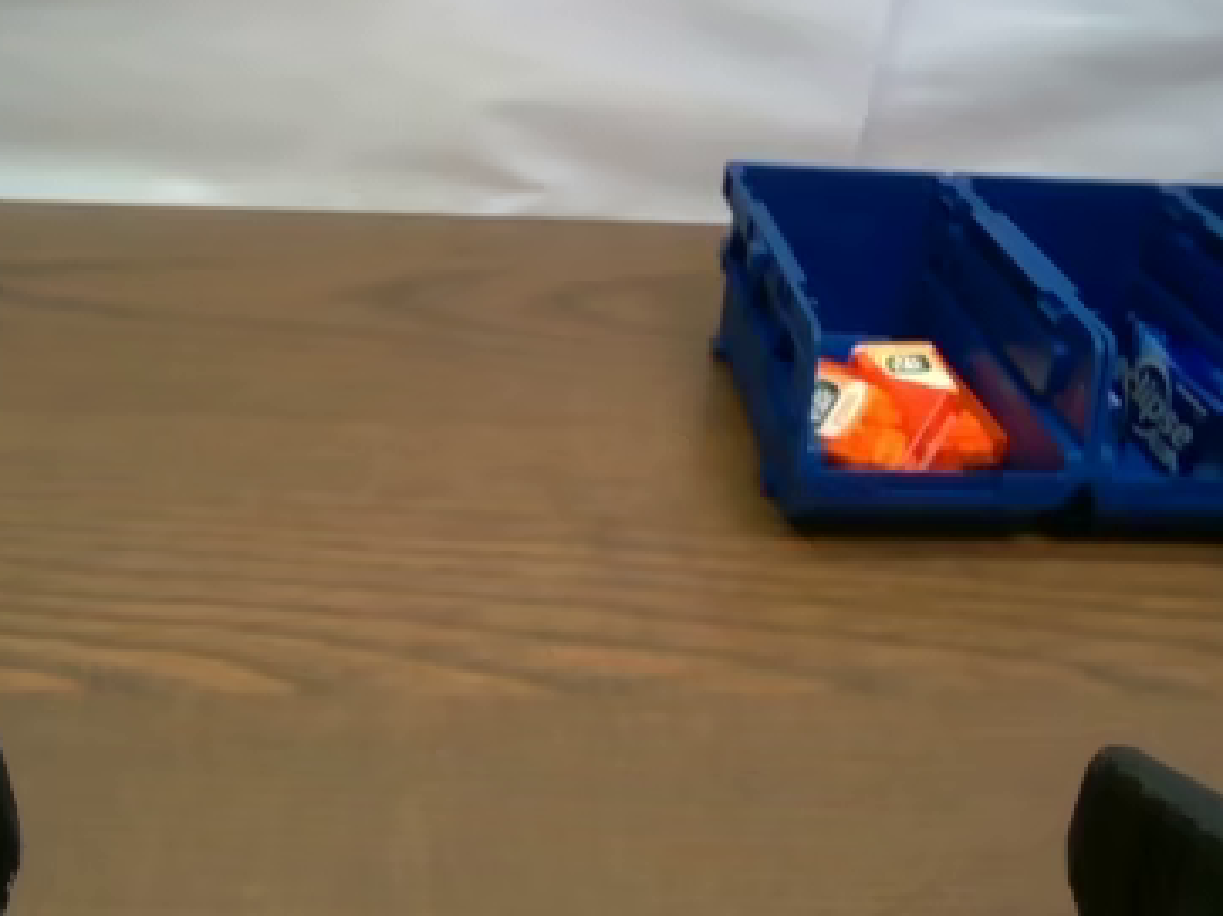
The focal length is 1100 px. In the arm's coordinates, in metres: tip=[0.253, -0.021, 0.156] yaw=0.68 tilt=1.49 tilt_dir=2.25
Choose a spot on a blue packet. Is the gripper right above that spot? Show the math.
Blue packet: pixel (1194, 420)
Where the gripper would land: below the picture
Offset right in the picture ≈ 0.236 m
Offset up in the picture ≈ 0.289 m
Picture right, in the arm's axes = (cos(yaw), sin(yaw)) = (cos(0.68), sin(0.68)) = (0.778, 0.629)
Picture up, in the arm's axes = (-sin(yaw), cos(yaw)) = (-0.629, 0.778)
Move = offset right × picture right + offset up × picture up = 0.236 × (0.778, 0.629) + 0.289 × (-0.629, 0.778) = (0.002, 0.373) m
New position = tip + move = (0.253, -0.021) + (0.002, 0.373) = (0.255, 0.352) m
Distance to move = √(0.002² + 0.373²) = 0.373 m
Lined up (within 0.02 m)? 0.373 ≥ 0.02, so no
